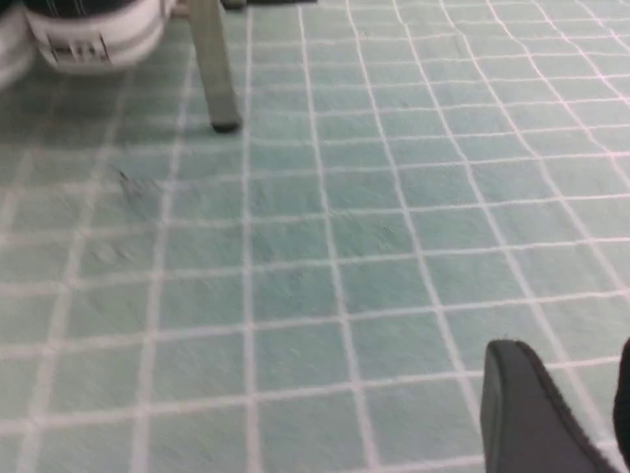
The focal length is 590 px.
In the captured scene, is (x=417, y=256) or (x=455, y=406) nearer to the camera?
(x=455, y=406)

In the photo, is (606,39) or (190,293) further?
(606,39)

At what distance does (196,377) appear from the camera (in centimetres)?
26.7

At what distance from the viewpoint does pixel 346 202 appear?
0.352 metres

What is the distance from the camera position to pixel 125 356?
10.92 inches

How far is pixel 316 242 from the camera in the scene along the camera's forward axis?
0.327m

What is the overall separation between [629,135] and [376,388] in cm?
27.0

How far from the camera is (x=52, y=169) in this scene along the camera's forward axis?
383 mm

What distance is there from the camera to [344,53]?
0.499 m

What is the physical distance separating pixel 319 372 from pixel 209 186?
0.504ft

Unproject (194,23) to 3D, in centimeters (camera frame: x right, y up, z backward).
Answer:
(-7.3, 13.0, -36.7)

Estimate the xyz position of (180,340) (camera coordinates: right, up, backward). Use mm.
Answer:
(-63, -49, -282)

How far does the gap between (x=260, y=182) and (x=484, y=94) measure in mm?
193

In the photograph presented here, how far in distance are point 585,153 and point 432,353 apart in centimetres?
20.0

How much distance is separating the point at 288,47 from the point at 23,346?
328 mm

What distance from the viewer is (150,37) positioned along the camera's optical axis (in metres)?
0.344

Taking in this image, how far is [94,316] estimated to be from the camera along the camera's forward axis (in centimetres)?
29.5

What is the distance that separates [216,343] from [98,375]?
0.176 ft

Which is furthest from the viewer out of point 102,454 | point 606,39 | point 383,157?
point 606,39

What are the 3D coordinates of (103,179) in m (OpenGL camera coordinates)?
(-0.132, 0.036, -0.375)

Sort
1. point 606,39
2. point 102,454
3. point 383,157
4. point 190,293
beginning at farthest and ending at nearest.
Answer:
point 606,39 → point 383,157 → point 190,293 → point 102,454

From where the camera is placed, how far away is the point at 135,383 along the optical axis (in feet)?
0.873

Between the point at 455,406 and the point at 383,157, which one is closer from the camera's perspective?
the point at 455,406
